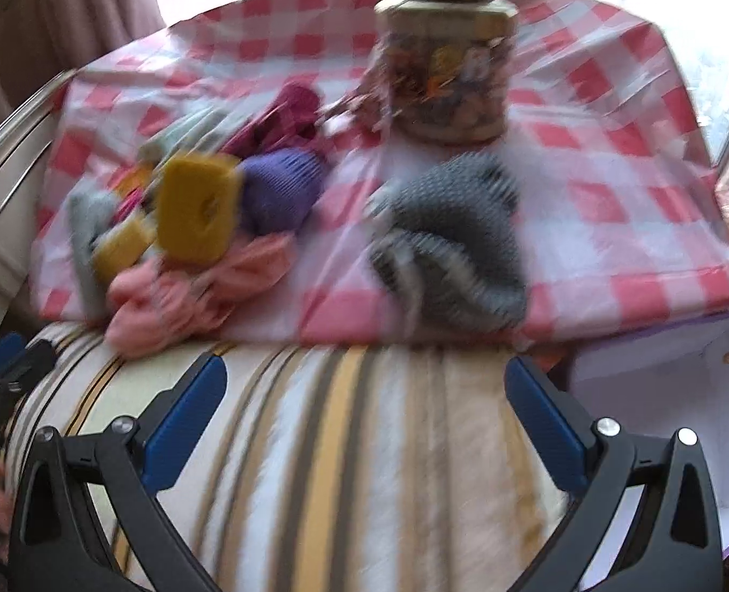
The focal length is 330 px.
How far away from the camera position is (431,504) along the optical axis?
10.3 cm

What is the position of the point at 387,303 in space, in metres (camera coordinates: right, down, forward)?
(0.014, 0.005, 0.211)

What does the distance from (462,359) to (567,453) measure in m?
0.11

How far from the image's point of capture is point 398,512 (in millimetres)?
101

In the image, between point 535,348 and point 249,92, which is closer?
point 535,348

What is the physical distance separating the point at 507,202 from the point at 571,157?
165mm

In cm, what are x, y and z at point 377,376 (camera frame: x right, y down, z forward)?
(0.6, 3.9, 15.9)

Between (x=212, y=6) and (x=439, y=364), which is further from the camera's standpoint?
(x=212, y=6)

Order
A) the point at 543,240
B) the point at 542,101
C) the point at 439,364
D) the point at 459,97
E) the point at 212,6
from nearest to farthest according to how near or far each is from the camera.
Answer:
the point at 439,364 → the point at 543,240 → the point at 459,97 → the point at 542,101 → the point at 212,6

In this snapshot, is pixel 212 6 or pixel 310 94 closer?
pixel 310 94

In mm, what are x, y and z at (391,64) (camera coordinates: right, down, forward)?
(26, -215, 254)

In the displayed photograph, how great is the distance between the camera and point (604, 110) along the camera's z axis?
0.983 feet

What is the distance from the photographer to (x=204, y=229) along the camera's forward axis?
184 mm

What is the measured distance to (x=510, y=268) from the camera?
170 mm

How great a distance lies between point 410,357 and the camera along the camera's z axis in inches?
6.91

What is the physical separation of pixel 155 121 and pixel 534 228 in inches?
21.23

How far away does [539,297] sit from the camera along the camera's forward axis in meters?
0.20

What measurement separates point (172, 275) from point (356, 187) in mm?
168

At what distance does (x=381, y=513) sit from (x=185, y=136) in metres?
0.36

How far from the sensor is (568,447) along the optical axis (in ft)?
0.22

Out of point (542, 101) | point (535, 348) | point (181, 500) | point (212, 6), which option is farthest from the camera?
point (212, 6)

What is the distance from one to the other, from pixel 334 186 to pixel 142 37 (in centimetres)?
58.5

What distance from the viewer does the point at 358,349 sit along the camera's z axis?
193 mm
